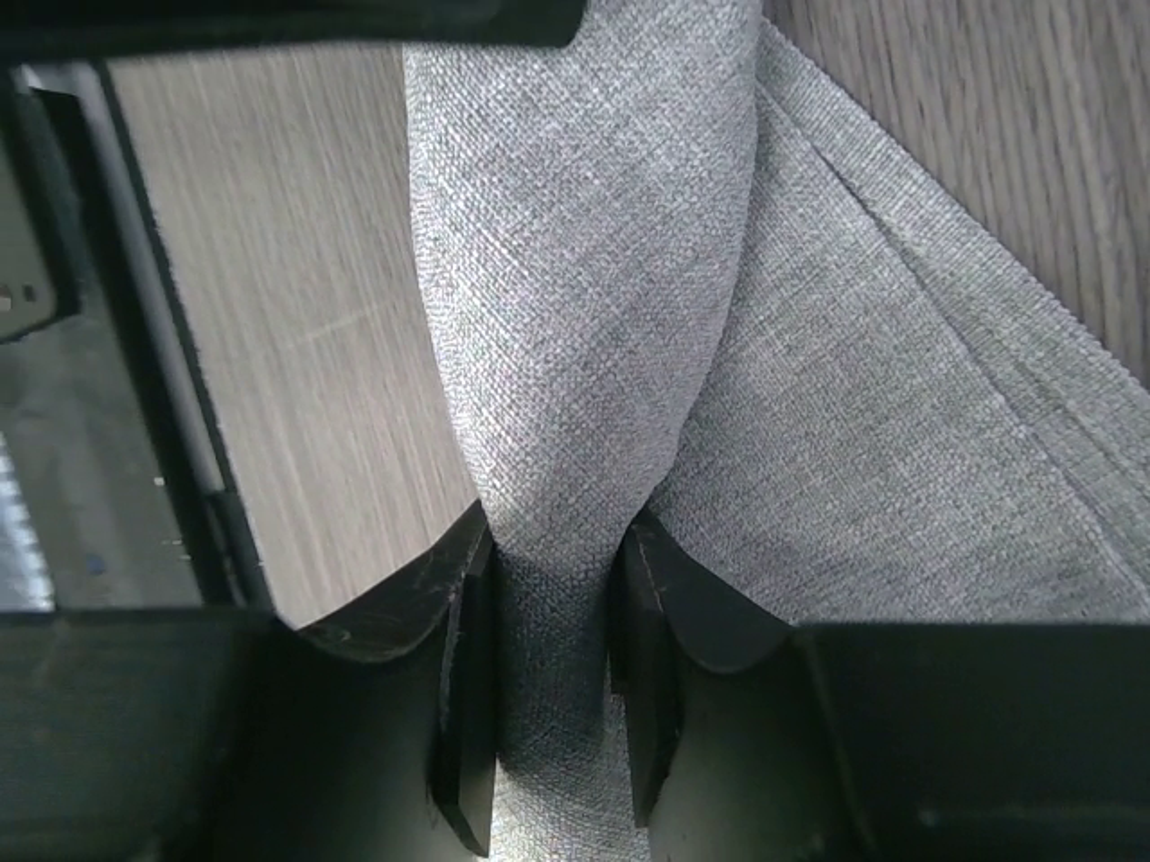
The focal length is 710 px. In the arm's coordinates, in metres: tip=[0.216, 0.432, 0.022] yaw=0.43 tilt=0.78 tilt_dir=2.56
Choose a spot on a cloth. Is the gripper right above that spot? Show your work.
Cloth: at (712, 306)
Going straight down, the gripper lands at: (580, 504)
Gap right in the image ≈ 0.033 m
Gap up in the image ≈ 0.044 m
Image right, in the arm's axes = (cos(yaw), sin(yaw)) = (cos(0.43), sin(0.43)) = (0.909, 0.417)
Image up, in the arm's axes = (-sin(yaw), cos(yaw)) = (-0.417, 0.909)
Move = gap right · image right + gap up · image up = 0.033 · (0.909, 0.417) + 0.044 · (-0.417, 0.909) = (0.012, 0.054) m
Target = tip + move = (0.216, 0.432) + (0.012, 0.054) = (0.228, 0.486) m
Length of the move = √(0.012² + 0.054²) = 0.055 m
Lined up (within 0.02 m)? 0.055 ≥ 0.02, so no
